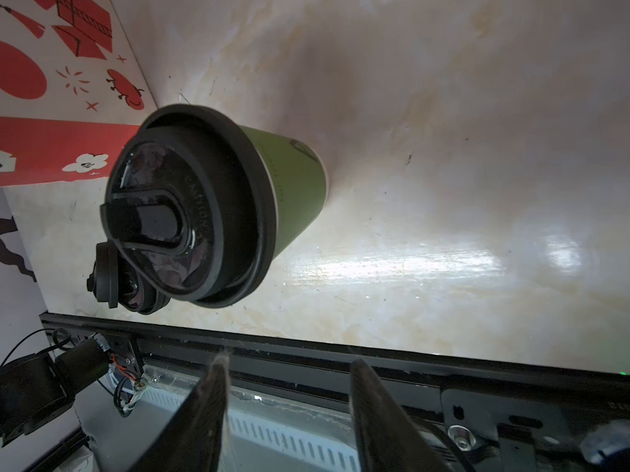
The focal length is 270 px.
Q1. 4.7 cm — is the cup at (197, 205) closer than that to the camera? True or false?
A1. false

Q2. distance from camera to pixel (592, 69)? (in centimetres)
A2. 14 cm

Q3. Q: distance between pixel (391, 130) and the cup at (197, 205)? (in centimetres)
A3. 13 cm

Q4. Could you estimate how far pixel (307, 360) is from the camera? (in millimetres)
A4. 261 mm

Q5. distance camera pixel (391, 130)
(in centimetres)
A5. 18 cm

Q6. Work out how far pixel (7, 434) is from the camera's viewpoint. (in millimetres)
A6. 292 mm

